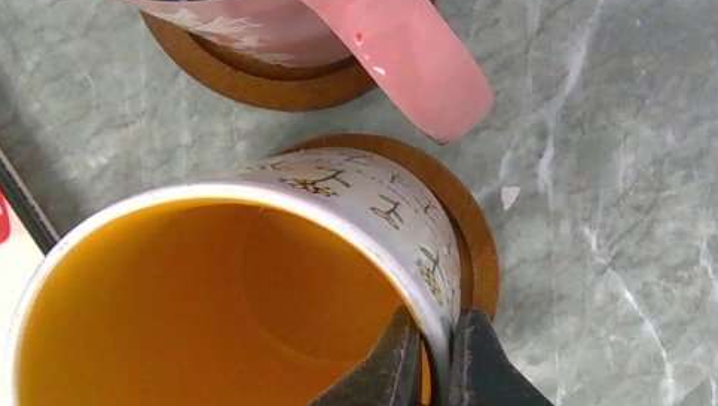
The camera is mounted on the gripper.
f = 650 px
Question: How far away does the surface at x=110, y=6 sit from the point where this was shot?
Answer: approx. 10.2 in

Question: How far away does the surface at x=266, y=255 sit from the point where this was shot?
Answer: approx. 8.6 in

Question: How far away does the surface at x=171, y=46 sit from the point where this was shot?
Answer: approx. 9.8 in

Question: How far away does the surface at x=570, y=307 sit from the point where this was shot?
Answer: approx. 9.7 in

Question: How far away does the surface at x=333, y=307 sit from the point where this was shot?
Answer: approx. 8.5 in

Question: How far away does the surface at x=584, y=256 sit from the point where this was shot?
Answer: approx. 9.6 in

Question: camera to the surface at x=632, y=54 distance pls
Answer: approx. 9.3 in

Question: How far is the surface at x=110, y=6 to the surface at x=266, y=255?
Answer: approx. 4.5 in

